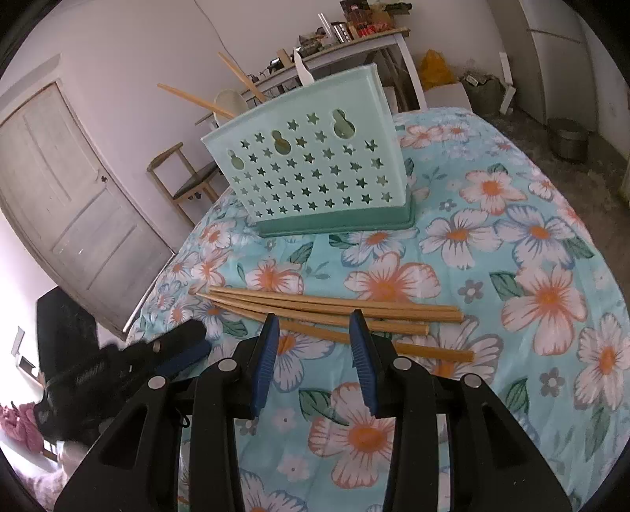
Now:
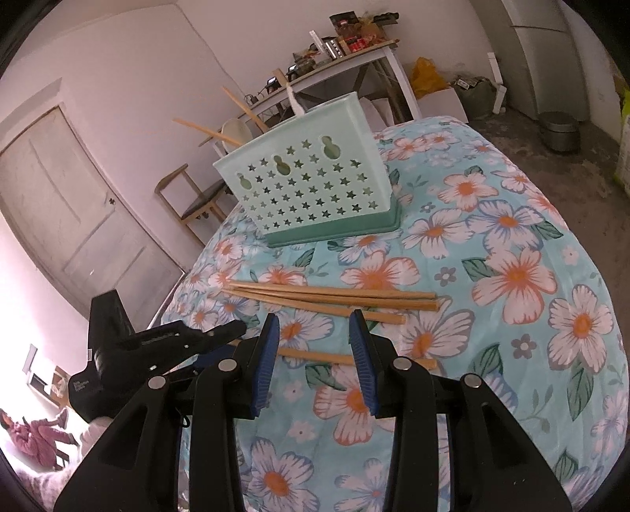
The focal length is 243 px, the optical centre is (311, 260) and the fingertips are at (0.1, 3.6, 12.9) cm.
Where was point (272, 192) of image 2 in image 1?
[268, 173]
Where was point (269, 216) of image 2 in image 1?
[262, 202]
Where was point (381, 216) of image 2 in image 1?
[395, 210]
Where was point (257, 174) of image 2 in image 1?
[251, 152]
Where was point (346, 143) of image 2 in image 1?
[361, 120]
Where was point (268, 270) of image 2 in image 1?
[258, 266]
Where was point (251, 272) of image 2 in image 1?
[238, 266]
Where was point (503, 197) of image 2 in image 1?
[533, 204]
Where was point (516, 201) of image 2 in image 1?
[547, 210]
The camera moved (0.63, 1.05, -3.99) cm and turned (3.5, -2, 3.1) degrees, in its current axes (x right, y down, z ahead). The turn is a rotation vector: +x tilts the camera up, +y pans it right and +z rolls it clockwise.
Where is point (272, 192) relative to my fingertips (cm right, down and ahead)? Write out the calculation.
Match in image 1: (268, 173)
Lens distortion: small
With the camera's turn undone = (268, 173) rotated by (-3.5, 2, -3.1) degrees = (273, 192)
Disparity in x = 273 - 272 = 1 px, too small to triangulate
Depth by eye ~ 26.7 cm
Right of the camera ~ -4.5 cm
Down from the camera ~ -7.8 cm
From the fingertips = (right, down, depth) - fingertips = (-4.5, -7.8, 26.7) - (0.1, 3.6, 12.9) = (-4.6, -11.4, 13.8) cm
Between the fingers? no
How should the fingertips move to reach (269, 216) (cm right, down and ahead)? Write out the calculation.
Match in image 1: (262, 202)
Lens distortion: small
With the camera's turn undone = (262, 202) rotated by (-3.5, 2, -3.1) degrees = (269, 220)
Disparity in y = 220 - 216 = 4 px, too small to triangulate
Depth by eye ~ 30.0 cm
Right of the camera ~ -5.4 cm
Down from the camera ~ -5.5 cm
From the fingertips = (right, down, depth) - fingertips = (-5.4, -5.5, 30.0) - (0.1, 3.6, 12.9) = (-5.5, -9.1, 17.1) cm
Between the fingers? no
